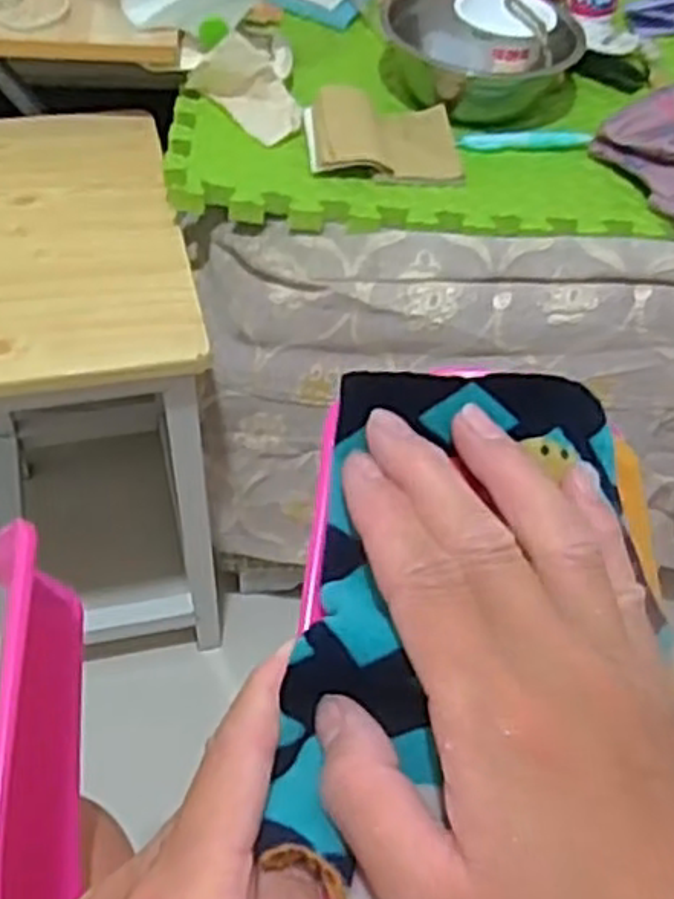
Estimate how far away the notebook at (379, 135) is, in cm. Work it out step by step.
Endpoints: (304, 129), (457, 143)
True size ≈ 13.3 cm
Size in the image = √((457 - 304)² + (143 - 129)²) = 154 px
Focal length ≈ 940 px
Depth = focal length × true size / size in the image = 940 × 13.3 / 154 = 81.2 cm
